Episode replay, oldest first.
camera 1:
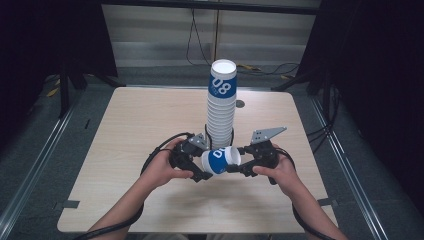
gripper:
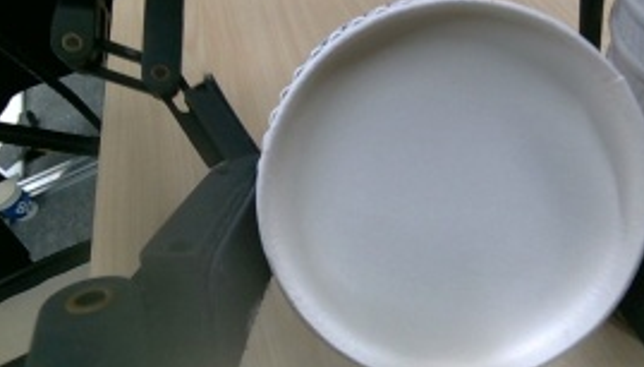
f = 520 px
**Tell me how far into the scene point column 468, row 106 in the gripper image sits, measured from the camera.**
77 millimetres

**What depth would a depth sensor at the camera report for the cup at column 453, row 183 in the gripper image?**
78 millimetres

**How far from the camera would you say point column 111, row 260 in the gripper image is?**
288 millimetres

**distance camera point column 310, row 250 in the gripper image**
82 millimetres

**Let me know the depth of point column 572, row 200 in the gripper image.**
76 millimetres

